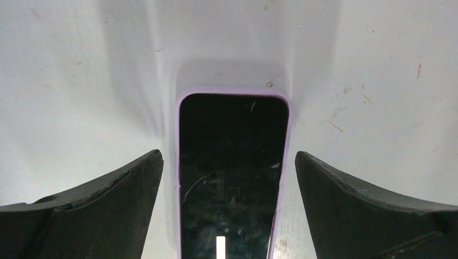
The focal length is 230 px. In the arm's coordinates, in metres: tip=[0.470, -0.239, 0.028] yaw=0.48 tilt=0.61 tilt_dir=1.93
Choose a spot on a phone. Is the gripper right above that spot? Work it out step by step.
Phone: pixel (233, 121)
Going straight down, the gripper lands at: (226, 153)
Gap right in the image ≈ 0.005 m
Gap up in the image ≈ 0.022 m
Image right, in the arm's axes = (cos(yaw), sin(yaw)) = (cos(0.48), sin(0.48)) = (0.887, 0.462)
Image up, in the arm's axes = (-sin(yaw), cos(yaw)) = (-0.462, 0.887)
Move = gap right * image right + gap up * image up = 0.005 * (0.887, 0.462) + 0.022 * (-0.462, 0.887) = (-0.006, 0.022) m
Target = tip + move = (0.470, -0.239) + (-0.006, 0.022) = (0.464, -0.217) m
Distance to move = sqrt((-0.006)^2 + 0.022^2) = 0.023 m
Lined up (within 0.02 m)? 0.023 >= 0.02, so no
